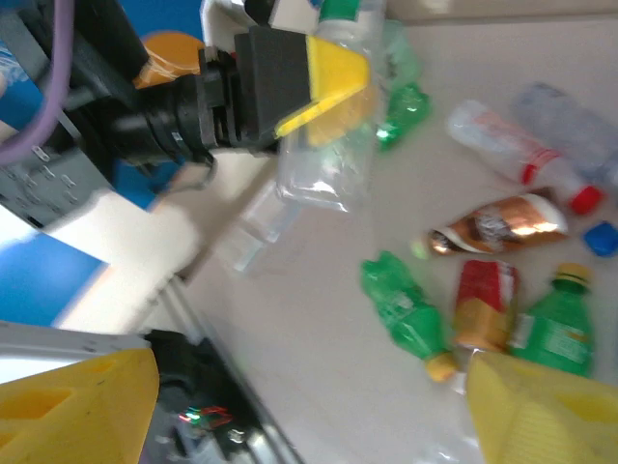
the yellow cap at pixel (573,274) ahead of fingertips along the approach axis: 8.9 inches
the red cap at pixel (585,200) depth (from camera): 15.2 inches
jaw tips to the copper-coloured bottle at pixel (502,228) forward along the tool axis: 11.3 inches
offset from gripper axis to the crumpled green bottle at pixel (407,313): 4.0 inches right, 7.3 inches down
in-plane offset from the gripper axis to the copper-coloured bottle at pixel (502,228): 7.9 inches right, 4.0 inches down
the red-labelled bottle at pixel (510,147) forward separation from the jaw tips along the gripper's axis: 14.6 inches
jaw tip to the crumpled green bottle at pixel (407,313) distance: 12.9 inches
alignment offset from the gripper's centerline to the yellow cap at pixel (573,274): 9.5 inches right, 4.6 inches down
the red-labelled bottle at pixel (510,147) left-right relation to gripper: right
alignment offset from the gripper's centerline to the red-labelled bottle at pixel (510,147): 9.1 inches right, 1.5 inches down
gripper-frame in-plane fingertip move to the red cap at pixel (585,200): 11.1 inches right, 2.9 inches down
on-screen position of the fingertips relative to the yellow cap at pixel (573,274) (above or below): below
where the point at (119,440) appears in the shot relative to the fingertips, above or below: below
